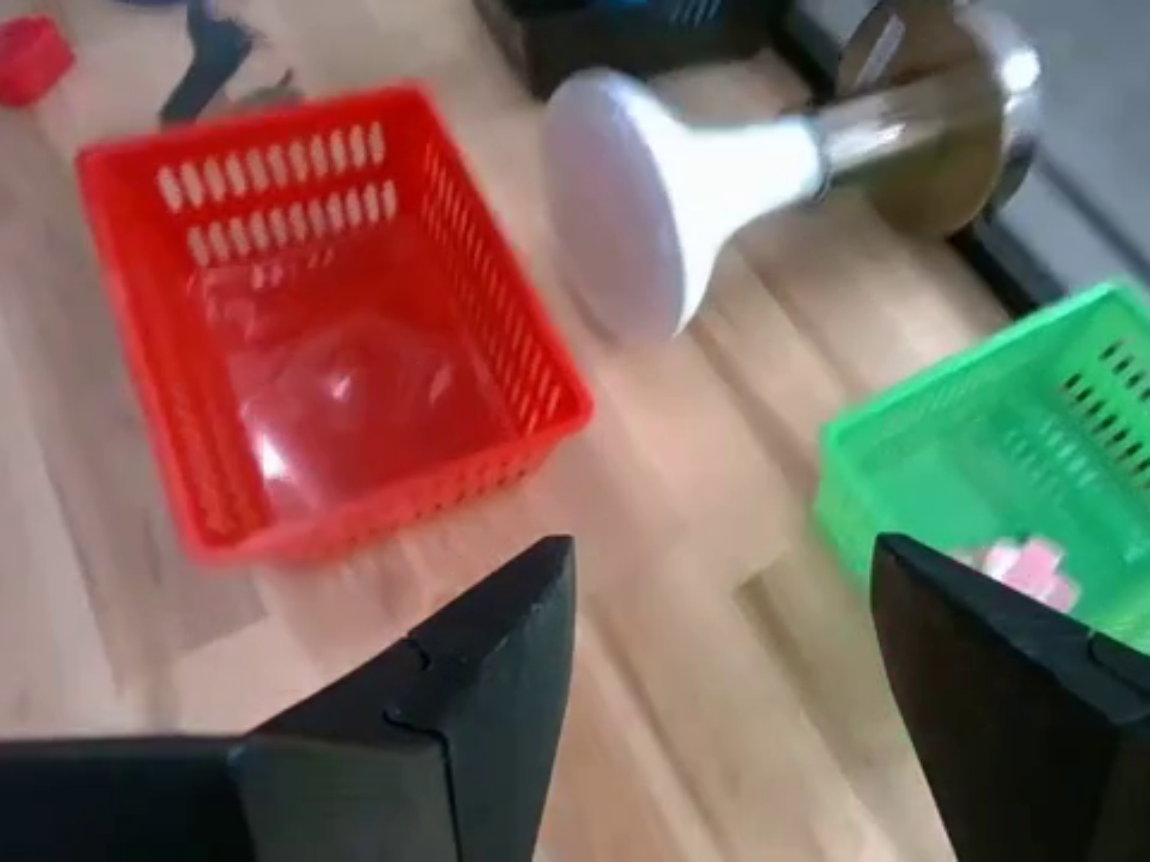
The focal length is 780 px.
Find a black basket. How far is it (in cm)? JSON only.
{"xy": [616, 46], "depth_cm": 35.3}
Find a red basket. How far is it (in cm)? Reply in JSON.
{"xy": [362, 384], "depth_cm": 28.2}
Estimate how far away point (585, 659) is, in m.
0.253
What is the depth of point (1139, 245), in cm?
173.2
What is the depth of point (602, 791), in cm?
23.5
